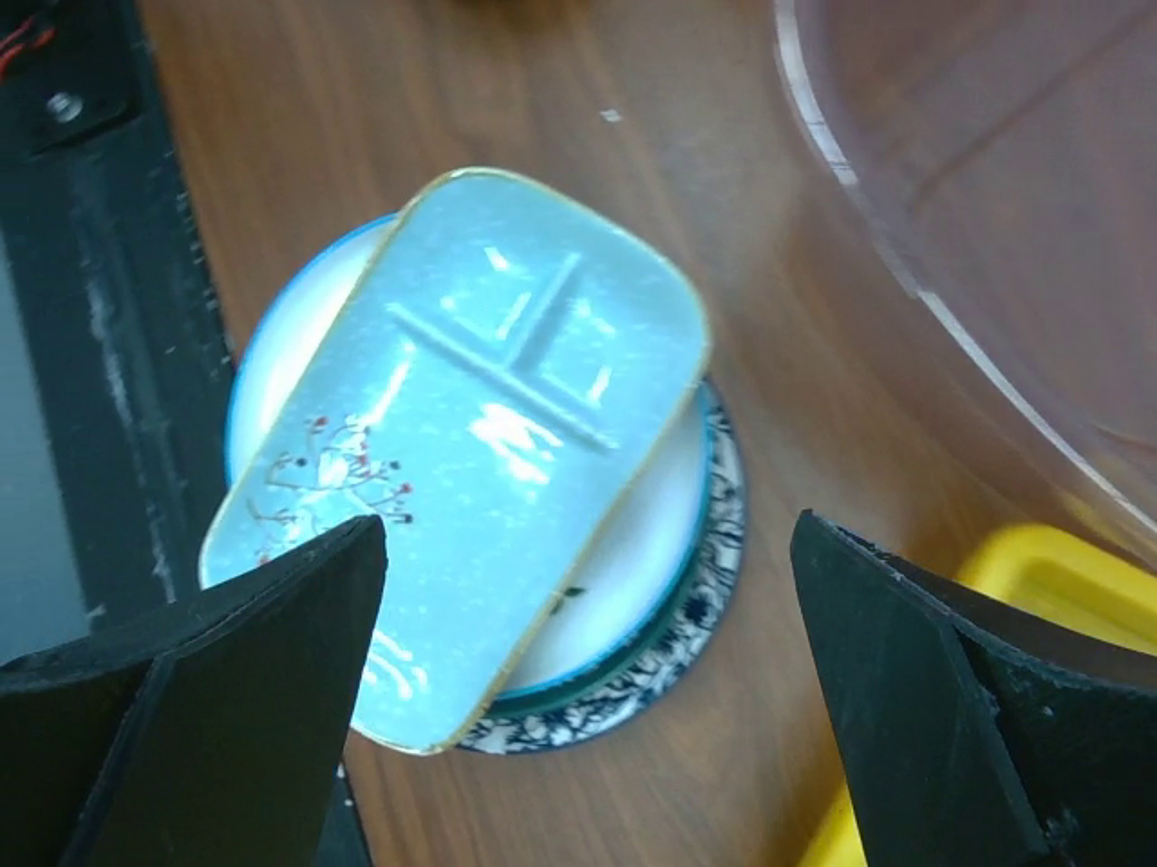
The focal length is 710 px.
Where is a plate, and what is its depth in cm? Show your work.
Pixel: (516, 351)
Edges: (310, 362), (589, 543)
Size in the image = √((589 - 310)² + (543 - 362)²) = 333 px
True size ≈ 13.3 cm
Depth = focal length × true size / size in the image = 710 × 13.3 / 333 = 28.4 cm
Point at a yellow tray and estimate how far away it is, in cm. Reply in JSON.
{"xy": [1034, 568], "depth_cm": 25.7}
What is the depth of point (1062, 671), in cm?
6.6
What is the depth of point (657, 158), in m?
0.344
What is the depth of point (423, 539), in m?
0.293
